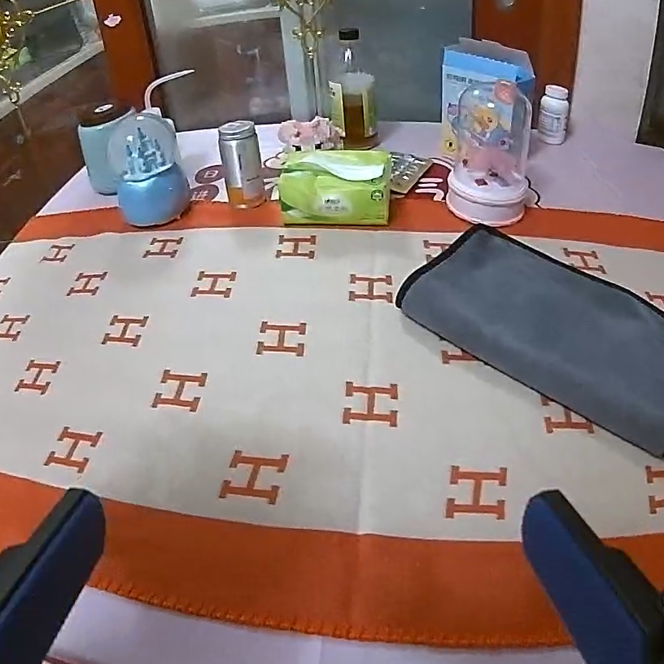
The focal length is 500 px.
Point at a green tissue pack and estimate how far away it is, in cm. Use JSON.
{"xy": [322, 185], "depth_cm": 57.9}
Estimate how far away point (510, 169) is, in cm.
56.2
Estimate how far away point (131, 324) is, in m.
0.526
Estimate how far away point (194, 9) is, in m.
0.763
